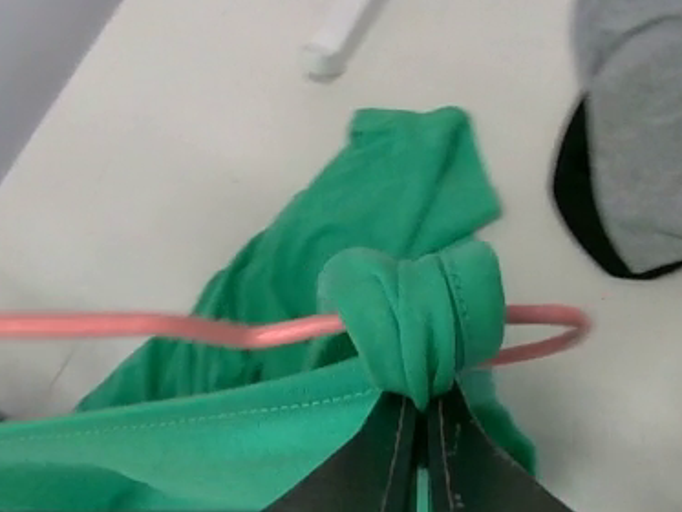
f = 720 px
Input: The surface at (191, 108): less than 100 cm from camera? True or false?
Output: True.
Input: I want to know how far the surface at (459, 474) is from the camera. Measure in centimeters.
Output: About 8.9 cm.
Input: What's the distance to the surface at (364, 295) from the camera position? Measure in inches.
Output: The camera is 5.2 in from the surface at (364, 295).
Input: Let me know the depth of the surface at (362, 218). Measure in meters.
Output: The camera is 0.481 m from the surface at (362, 218).
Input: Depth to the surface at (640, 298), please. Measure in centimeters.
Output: 40.7 cm from the camera.
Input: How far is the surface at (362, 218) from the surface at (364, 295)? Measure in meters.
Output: I'd say 0.351 m.
